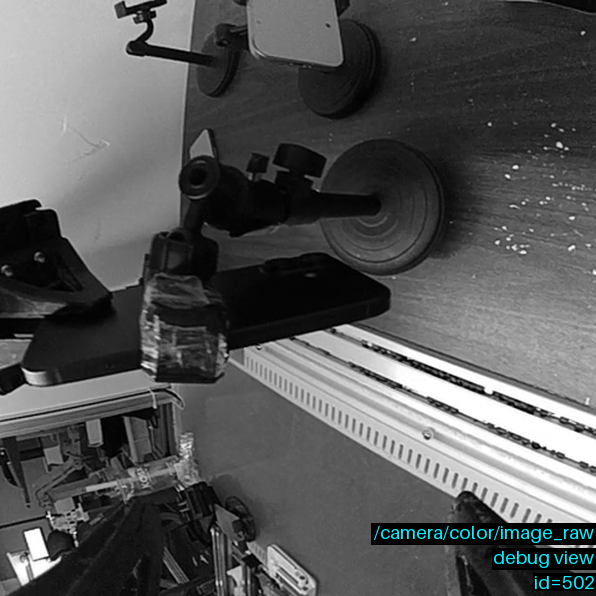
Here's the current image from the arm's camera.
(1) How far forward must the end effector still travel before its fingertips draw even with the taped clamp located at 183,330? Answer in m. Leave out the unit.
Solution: 0.050
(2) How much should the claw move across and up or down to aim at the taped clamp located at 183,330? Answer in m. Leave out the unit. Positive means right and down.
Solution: (-0.036, -0.025)
